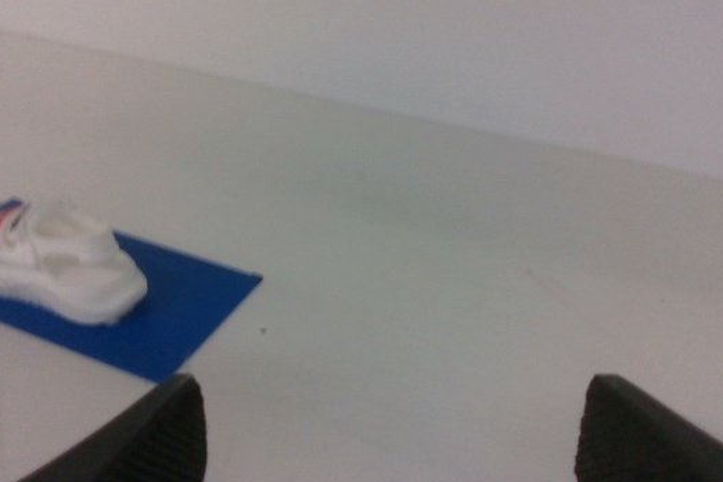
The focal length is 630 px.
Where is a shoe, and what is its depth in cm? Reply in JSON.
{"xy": [40, 256], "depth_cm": 34.0}
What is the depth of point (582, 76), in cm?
57.0
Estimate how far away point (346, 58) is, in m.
0.625
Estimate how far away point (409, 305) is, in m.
0.389
